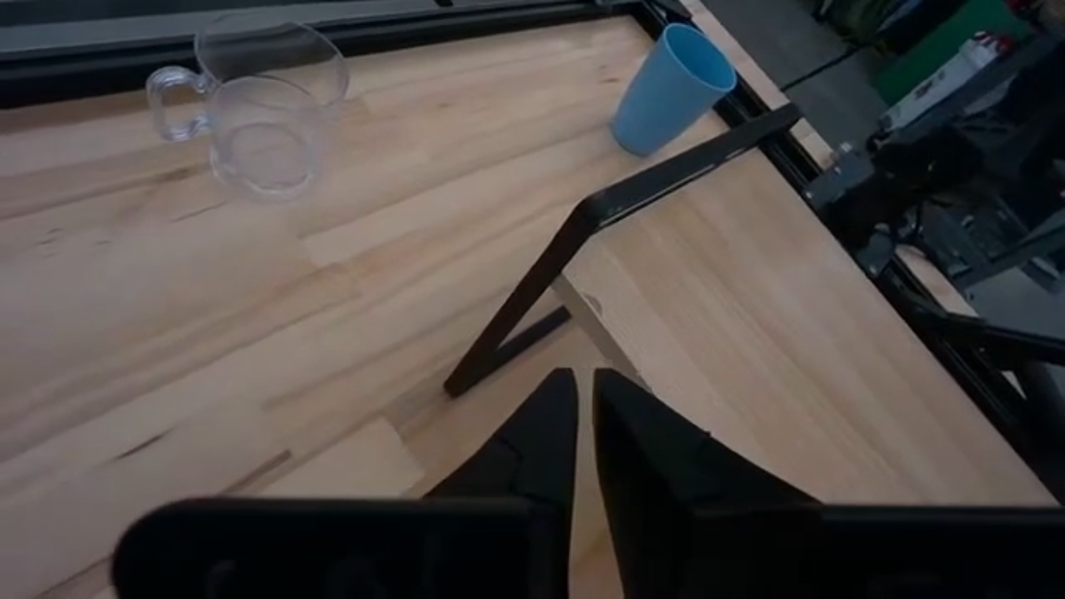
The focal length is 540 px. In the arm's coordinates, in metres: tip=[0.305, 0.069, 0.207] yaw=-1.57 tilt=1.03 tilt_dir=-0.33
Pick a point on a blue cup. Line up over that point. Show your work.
Blue cup: pixel (686, 77)
Going straight down, the gripper lands at: (356, 555)
Error right in the image ≈ 0.178 m
Error up in the image ≈ 0.363 m
Image right, in the arm's axes = (cos(yaw), sin(yaw)) = (cos(-1.57), sin(-1.57)) = (0.001, -1.000)
Image up, in the arm's axes = (-sin(yaw), cos(yaw)) = (1.000, 0.001)
Move = error right × image right + error up × image up = 0.178 × (0.001, -1.000) + 0.363 × (1.000, 0.001) = (0.363, -0.178) m
Goal = tip + move = (0.305, 0.069) + (0.363, -0.178) = (0.668, -0.109) m
Distance to move = √(0.363² + (-0.178)²) = 0.404 m
Lined up already (within 0.02 m)? 0.404 ≥ 0.02, so no
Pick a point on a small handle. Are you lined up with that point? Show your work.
Small handle: pixel (168, 77)
Going straight down, the gripper lands at: (356, 555)
Error right in the image ≈ -0.142 m
Error up in the image ≈ 0.188 m
Image right, in the arm's axes = (cos(yaw), sin(yaw)) = (cos(-1.57), sin(-1.57)) = (0.001, -1.000)
Image up, in the arm's axes = (-sin(yaw), cos(yaw)) = (1.000, 0.001)
Move = error right × image right + error up × image up = -0.142 × (0.001, -1.000) + 0.188 × (1.000, 0.001) = (0.188, 0.142) m
Goal = tip + move = (0.305, 0.069) + (0.188, 0.142) = (0.493, 0.211) m
Distance to move = √(0.188² + 0.142²) = 0.236 m
Lined up (within 0.02 m)? 0.236 ≥ 0.02, so no
